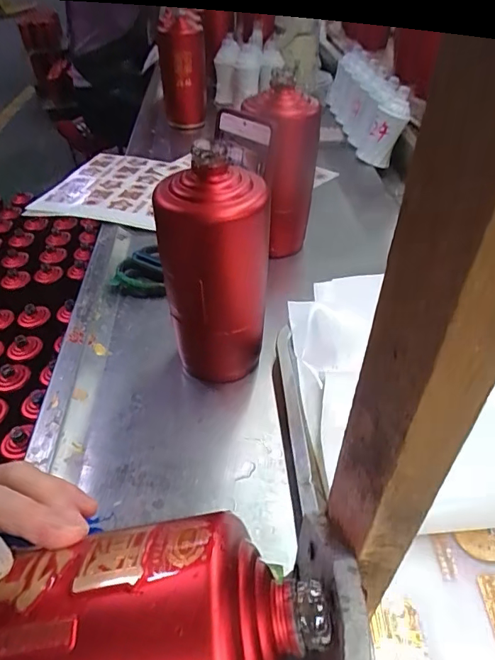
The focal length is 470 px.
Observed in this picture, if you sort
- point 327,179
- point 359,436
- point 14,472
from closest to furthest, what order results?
point 359,436 → point 14,472 → point 327,179

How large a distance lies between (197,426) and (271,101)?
0.325 metres

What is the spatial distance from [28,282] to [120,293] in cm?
91.2

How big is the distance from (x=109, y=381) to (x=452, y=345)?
1.197ft

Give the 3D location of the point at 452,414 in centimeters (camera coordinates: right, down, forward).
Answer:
(5.4, 2.2, 12.4)

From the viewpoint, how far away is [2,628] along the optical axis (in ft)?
0.544

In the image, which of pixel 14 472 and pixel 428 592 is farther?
pixel 428 592

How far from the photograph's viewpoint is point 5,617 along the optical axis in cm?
16.8

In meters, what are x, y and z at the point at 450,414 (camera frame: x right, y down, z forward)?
(0.053, 0.022, 0.124)

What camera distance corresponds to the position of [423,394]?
0.383 feet

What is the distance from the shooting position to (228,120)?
18.61 inches

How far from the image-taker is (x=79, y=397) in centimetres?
40.5

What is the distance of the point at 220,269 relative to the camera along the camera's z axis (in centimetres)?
32.5

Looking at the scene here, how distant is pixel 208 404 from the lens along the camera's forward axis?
40.1cm

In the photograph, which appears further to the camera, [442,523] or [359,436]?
[442,523]

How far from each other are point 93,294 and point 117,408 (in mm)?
167

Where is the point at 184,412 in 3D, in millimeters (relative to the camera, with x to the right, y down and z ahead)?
(-53, 69, 394)

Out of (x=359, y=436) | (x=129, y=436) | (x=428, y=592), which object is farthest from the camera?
(x=129, y=436)

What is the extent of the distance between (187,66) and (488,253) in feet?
2.832

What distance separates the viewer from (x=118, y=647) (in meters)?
0.171

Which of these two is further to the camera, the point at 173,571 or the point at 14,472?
the point at 14,472

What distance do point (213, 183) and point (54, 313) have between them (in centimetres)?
95.0

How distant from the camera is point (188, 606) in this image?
165 mm
